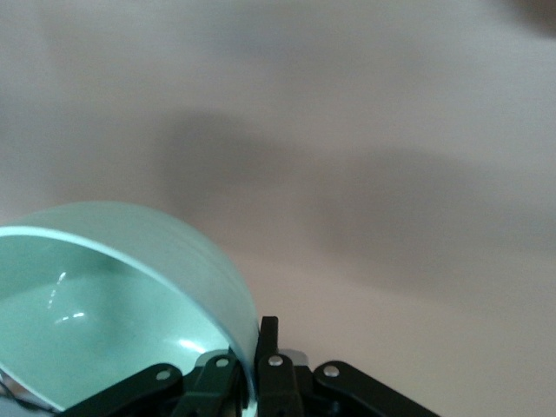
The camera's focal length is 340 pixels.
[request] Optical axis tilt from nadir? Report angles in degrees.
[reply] 35°
